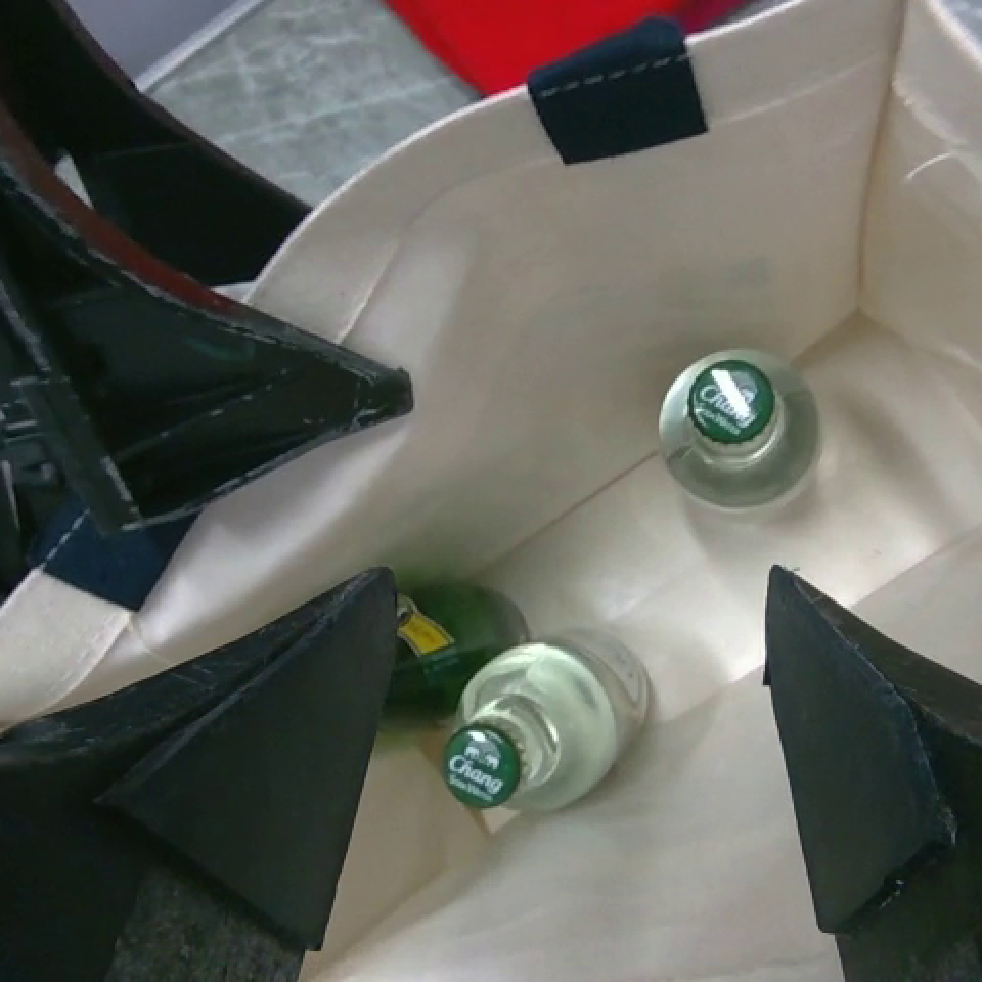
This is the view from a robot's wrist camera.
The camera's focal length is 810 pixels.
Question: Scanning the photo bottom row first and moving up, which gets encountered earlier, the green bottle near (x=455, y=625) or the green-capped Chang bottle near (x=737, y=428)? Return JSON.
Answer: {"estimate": "the green bottle"}

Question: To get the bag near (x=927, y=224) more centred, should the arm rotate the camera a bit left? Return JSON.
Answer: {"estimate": "no"}

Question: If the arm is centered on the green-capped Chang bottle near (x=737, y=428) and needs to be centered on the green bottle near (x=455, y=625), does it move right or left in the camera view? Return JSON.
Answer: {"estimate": "left"}

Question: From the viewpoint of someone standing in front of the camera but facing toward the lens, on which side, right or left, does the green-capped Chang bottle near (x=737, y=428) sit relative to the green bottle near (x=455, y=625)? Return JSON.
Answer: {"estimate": "left"}

